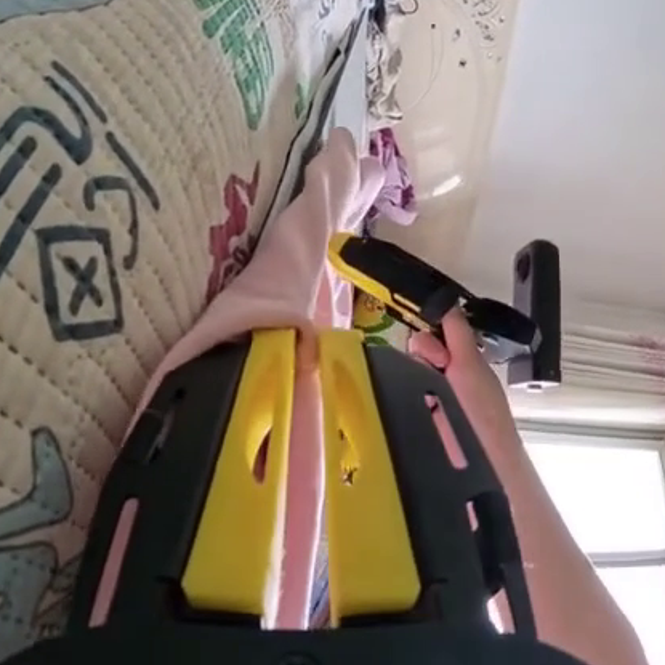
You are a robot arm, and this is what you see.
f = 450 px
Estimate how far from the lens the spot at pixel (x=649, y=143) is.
1925 mm.
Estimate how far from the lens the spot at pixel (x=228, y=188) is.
223 mm.
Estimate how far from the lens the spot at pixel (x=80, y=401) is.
108 mm.
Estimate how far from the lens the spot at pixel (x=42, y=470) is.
91 mm.
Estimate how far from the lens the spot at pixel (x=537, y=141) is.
2067 mm.
